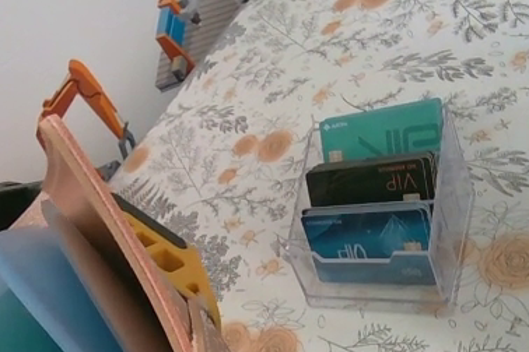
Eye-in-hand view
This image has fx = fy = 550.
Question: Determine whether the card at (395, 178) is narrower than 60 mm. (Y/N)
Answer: Y

